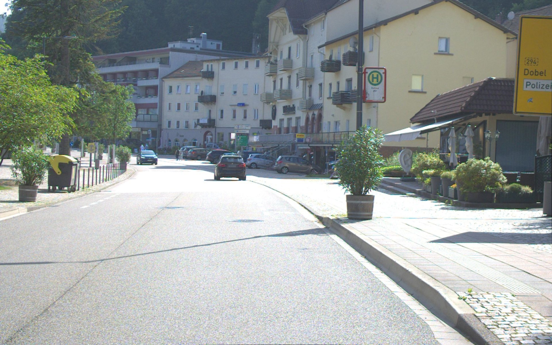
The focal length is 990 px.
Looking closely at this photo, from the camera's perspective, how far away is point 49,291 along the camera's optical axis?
11.0 m

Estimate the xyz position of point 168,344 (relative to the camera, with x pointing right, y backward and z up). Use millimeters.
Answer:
(-864, -8009, -1419)

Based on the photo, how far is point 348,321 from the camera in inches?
355

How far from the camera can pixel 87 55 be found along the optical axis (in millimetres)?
75137

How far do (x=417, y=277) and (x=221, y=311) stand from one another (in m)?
2.70

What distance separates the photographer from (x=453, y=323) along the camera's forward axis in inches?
354

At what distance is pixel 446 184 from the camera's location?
33.3 metres

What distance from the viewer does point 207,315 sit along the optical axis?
30.8 ft

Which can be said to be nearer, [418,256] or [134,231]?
[418,256]

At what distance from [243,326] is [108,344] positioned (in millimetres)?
1388

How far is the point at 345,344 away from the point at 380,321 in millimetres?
1075

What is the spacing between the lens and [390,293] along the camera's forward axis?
1083 cm

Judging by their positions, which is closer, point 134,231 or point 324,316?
point 324,316

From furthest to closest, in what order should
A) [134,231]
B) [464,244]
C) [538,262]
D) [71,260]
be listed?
[134,231], [464,244], [71,260], [538,262]

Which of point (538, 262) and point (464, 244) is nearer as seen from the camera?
point (538, 262)

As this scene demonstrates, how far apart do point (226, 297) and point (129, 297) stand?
3.40ft

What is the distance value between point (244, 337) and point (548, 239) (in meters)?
9.31

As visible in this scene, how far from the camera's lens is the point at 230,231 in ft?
63.0

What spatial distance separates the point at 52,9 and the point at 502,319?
2566 inches

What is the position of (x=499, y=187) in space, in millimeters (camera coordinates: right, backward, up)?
(6493, -28348, -536)

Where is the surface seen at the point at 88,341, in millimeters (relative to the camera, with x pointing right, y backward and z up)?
(-1515, -8049, -1398)

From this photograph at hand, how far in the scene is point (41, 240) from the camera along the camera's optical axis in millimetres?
17210

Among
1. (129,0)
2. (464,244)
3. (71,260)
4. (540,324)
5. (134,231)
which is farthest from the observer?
(129,0)
